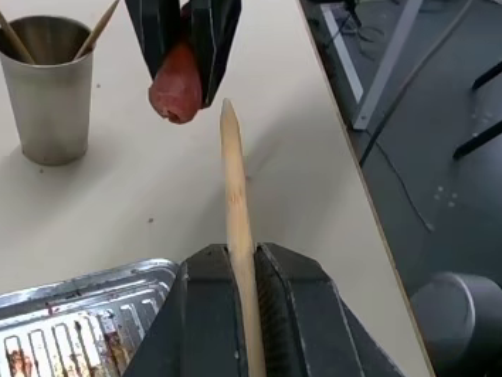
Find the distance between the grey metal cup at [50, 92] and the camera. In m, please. 0.344 meters
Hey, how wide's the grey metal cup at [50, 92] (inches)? 2.0 inches
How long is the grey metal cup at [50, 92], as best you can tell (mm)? 97 millimeters
